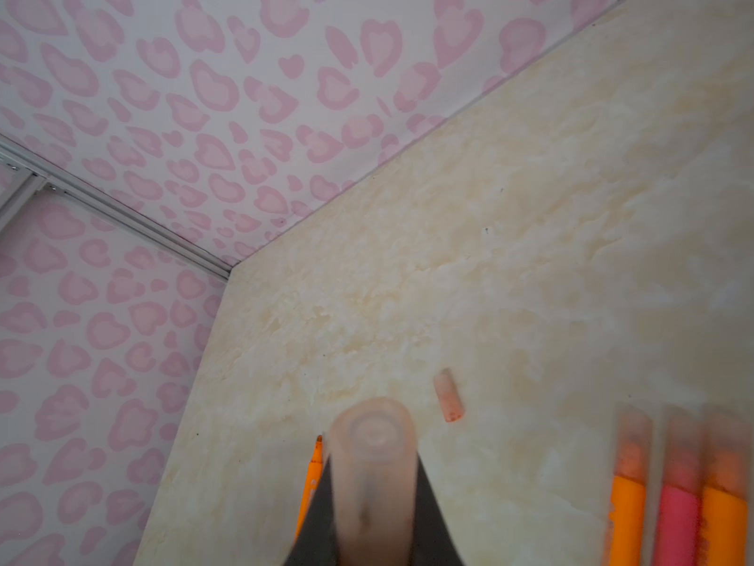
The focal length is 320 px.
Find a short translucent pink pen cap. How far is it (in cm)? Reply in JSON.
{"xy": [635, 425], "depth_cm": 19.6}
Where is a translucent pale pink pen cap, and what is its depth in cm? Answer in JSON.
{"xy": [729, 433], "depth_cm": 17.1}
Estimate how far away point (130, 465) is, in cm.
61.9
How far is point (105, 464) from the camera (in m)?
0.592
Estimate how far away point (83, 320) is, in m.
0.625
